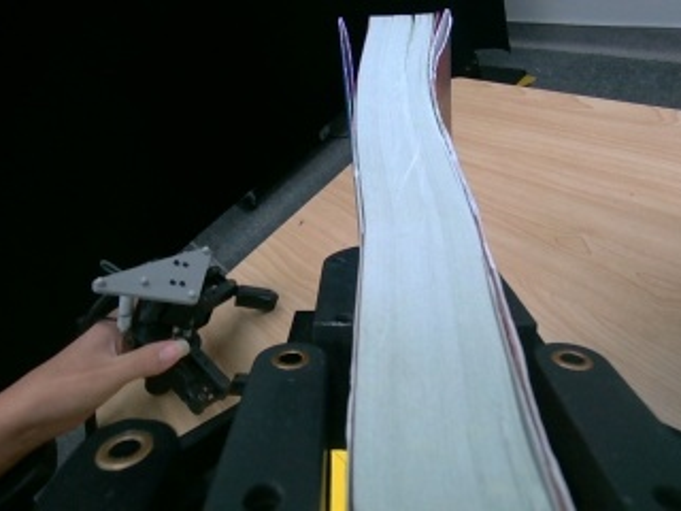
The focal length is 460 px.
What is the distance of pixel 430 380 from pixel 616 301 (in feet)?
1.05

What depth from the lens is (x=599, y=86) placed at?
1.39 metres

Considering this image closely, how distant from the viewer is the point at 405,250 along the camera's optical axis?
8.9 centimetres

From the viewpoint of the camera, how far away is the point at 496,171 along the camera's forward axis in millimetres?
465

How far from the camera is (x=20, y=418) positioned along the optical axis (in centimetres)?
35.4

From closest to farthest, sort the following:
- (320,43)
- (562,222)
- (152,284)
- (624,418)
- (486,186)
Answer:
(624,418) < (152,284) < (562,222) < (486,186) < (320,43)

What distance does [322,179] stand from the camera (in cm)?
166.9

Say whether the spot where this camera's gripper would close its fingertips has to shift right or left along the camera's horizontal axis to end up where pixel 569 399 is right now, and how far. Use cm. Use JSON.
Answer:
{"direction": "right", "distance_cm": 1.9}

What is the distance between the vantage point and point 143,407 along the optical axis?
46.3 cm

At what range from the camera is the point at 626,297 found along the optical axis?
1.068 ft

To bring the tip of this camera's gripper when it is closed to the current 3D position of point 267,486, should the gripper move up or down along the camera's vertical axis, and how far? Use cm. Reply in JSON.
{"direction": "down", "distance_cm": 1.9}

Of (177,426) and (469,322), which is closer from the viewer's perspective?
(469,322)

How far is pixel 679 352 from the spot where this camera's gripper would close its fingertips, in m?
0.28

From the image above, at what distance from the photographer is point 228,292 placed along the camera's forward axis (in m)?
0.45

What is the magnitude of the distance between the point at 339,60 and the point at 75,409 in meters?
1.48

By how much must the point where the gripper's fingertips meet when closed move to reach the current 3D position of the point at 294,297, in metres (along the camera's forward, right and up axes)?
(0.362, -0.060, -0.036)

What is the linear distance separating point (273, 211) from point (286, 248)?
1.15 meters

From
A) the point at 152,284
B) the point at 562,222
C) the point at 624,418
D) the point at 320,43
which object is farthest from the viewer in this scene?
the point at 320,43

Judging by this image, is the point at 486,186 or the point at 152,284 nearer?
the point at 152,284

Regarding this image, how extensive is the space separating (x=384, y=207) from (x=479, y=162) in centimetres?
42.4

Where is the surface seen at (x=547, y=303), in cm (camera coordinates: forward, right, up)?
(35.0, 16.1, -3.7)

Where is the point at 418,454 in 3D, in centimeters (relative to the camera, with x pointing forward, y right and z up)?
(6.1, 1.0, -2.6)

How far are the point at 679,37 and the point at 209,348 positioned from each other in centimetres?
158.5

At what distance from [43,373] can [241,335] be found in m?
0.17

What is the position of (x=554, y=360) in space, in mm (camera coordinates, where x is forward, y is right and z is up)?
(74, 35, -17)

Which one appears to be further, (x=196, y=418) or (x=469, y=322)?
(x=196, y=418)

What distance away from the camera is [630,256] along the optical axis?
1.129 feet
